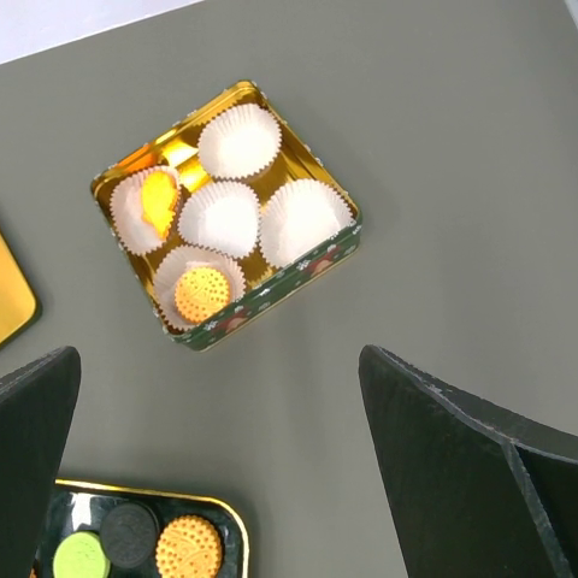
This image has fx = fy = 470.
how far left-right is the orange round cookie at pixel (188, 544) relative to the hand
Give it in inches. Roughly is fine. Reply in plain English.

I need to move sideways to line up with the orange round cookie at pixel (188, 544), and the move is 1 inch to the left.

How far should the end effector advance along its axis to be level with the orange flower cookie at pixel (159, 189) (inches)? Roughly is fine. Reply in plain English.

To be level with the orange flower cookie at pixel (159, 189), the gripper must still advance 10 inches.

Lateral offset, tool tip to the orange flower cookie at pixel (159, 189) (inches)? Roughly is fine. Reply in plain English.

Laterally, the orange flower cookie at pixel (159, 189) lies away from the gripper tips by 2 inches to the left.

